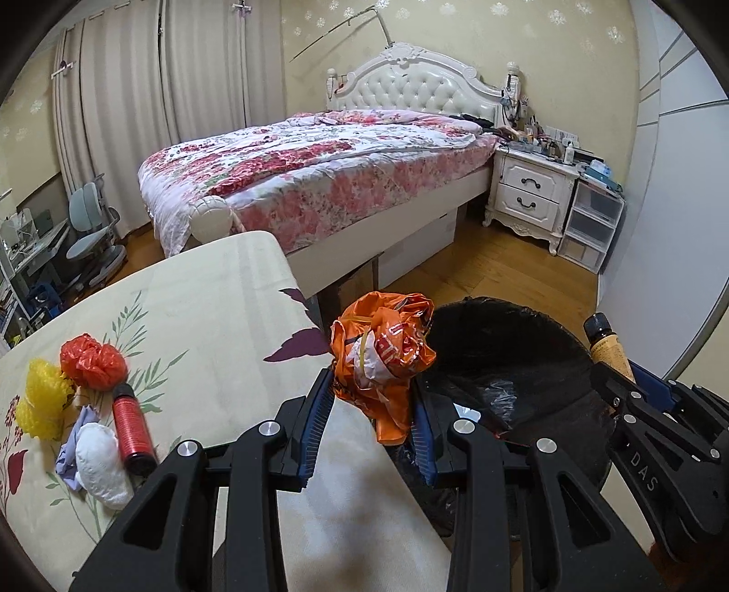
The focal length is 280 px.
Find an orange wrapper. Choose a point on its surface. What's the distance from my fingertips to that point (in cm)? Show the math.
Where the fingertips would meet: at (365, 379), depth ≈ 13.1 cm
Orange wrapper: at (381, 348), depth ≈ 9.5 cm
Ahead = object depth − fingertip depth = 9.5 − 13.1 = -3.6 cm
Right of the fingertips ≈ 0.5 cm
Down from the fingertips ≈ -2.0 cm
Straight-line distance = √(ahead² + right² + down²) = √((-3.6)² + 0.5² + (-2.0)²) = 4.1 cm
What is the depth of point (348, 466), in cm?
14.0
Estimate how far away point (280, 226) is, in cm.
65.6
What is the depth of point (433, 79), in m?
1.63
